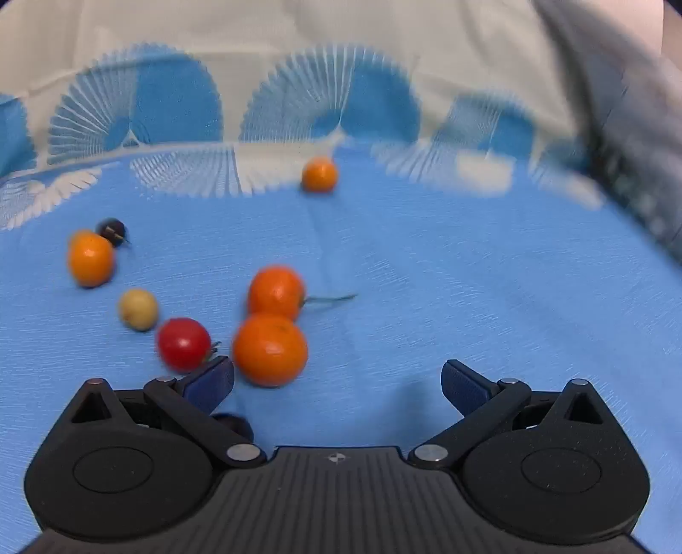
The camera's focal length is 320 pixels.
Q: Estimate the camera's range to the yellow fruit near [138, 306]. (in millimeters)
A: 162 mm, roughly.
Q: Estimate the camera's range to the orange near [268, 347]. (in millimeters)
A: 142 mm, roughly.
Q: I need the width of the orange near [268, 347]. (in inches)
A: I'd estimate 1.4 in.
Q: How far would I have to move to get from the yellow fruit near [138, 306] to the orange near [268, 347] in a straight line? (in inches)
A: roughly 3.5 in
